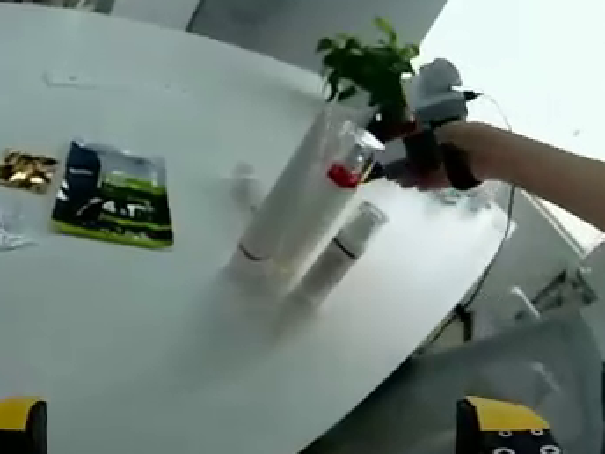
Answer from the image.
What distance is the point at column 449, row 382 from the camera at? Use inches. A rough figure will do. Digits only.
13
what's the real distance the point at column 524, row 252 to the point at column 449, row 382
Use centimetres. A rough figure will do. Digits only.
217
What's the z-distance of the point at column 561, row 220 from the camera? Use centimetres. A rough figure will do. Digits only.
196
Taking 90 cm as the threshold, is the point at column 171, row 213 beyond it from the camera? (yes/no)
no
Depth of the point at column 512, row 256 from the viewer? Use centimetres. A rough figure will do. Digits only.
212
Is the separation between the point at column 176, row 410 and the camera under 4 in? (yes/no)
no
